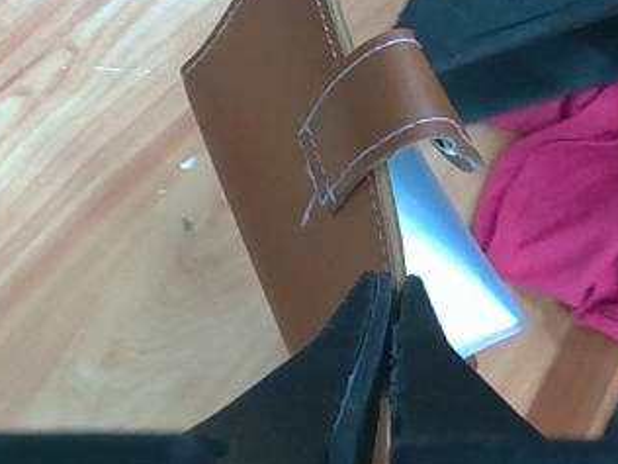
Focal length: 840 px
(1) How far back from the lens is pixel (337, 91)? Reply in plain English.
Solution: Along the camera's viewing axis, pixel (337, 91) is 157 mm out.
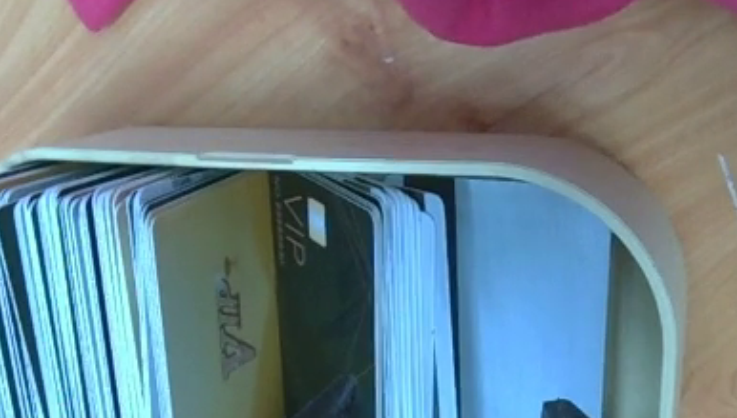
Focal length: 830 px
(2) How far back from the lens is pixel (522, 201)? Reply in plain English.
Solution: Along the camera's viewing axis, pixel (522, 201) is 184 mm out.
